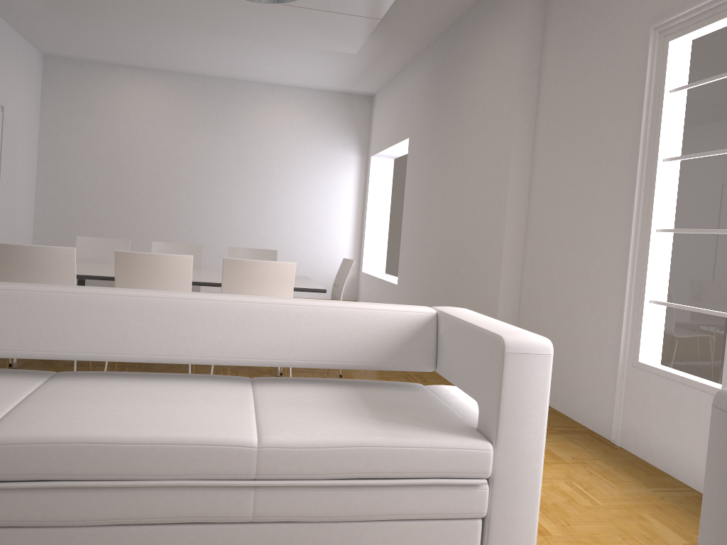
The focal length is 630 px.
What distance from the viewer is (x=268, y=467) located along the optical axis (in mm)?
1861

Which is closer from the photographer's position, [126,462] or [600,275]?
[126,462]

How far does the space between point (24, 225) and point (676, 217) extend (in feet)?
29.3

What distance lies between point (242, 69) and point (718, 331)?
26.5ft

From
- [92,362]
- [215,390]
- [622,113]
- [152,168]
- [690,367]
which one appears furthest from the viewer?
[152,168]

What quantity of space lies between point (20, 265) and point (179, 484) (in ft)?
8.59

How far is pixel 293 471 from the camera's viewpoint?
1.88m

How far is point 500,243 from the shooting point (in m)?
5.20

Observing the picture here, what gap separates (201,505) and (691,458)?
2.54m

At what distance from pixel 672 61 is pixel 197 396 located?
3166 millimetres

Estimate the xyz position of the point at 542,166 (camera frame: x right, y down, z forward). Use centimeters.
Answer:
(141, -73, 497)

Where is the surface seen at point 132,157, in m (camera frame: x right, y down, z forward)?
(-3.66, -1.62, 9.96)

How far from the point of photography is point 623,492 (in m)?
3.03

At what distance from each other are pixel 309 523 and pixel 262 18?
5.81m

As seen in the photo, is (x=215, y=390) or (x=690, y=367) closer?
(x=215, y=390)

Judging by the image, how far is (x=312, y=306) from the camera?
2536 millimetres

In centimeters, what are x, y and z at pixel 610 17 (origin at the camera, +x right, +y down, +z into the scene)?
(164, -160, 417)

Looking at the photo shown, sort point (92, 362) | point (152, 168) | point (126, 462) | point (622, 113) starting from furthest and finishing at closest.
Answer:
point (152, 168)
point (92, 362)
point (622, 113)
point (126, 462)

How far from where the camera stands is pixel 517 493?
2.04 m

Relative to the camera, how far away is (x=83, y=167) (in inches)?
387

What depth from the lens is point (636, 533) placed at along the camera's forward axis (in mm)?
2601

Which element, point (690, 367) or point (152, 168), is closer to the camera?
point (690, 367)

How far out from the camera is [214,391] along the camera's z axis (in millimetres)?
2307
